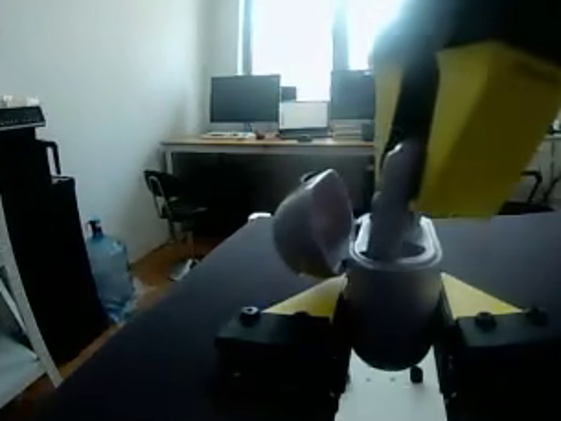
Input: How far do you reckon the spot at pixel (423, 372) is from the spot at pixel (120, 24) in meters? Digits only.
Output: 2.46
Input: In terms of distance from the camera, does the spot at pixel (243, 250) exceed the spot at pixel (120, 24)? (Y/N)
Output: N
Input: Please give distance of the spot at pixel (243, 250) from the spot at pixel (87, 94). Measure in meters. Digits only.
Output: 1.81
